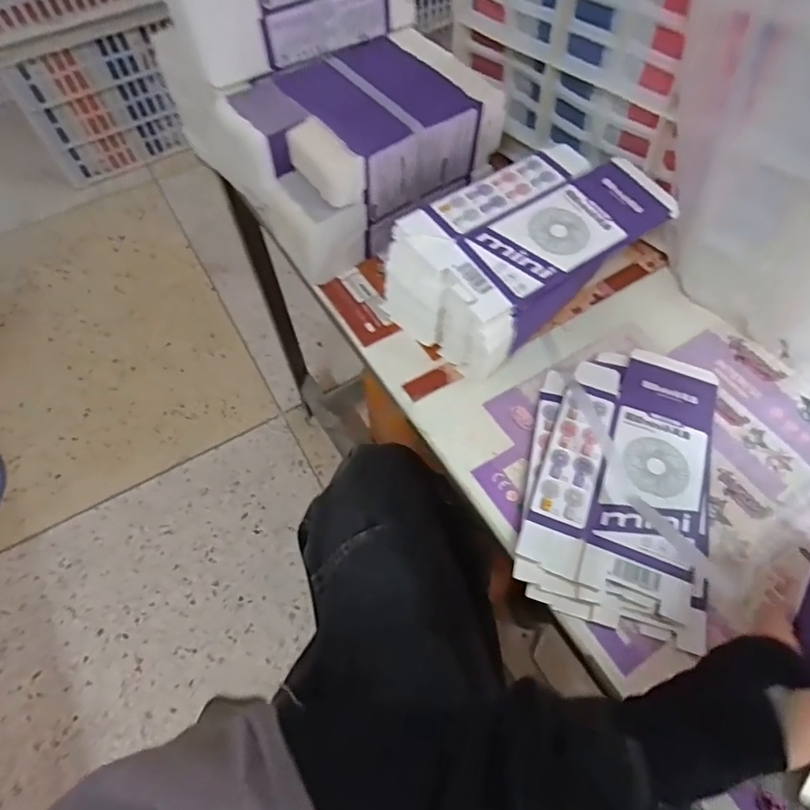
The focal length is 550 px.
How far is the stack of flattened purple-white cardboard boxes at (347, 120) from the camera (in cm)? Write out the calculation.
Opposite edges: (280, 243), (486, 80)
Real size ≈ 25.9 cm
Size in pixels = √((486 - 280)² + (243 - 80)²) = 263 px
Depth = focal length × real size / size in pixels = 550 × 25.9 / 263 = 54.2 cm
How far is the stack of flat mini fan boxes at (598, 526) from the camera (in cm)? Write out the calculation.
Opposite edges: (623, 354), (611, 629)
Real size ≈ 21.6 cm
Size in pixels = √((623 - 611)² + (629 - 354)²) = 275 px
Depth = focal length × real size / size in pixels = 550 × 21.6 / 275 = 43.2 cm
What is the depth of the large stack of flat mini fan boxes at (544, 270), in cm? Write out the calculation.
Opposite edges: (413, 339), (624, 160)
Real size ≈ 24.9 cm
Size in pixels = √((624 - 413)² + (339 - 160)²) = 277 px
Depth = focal length × real size / size in pixels = 550 × 24.9 / 277 = 49.4 cm
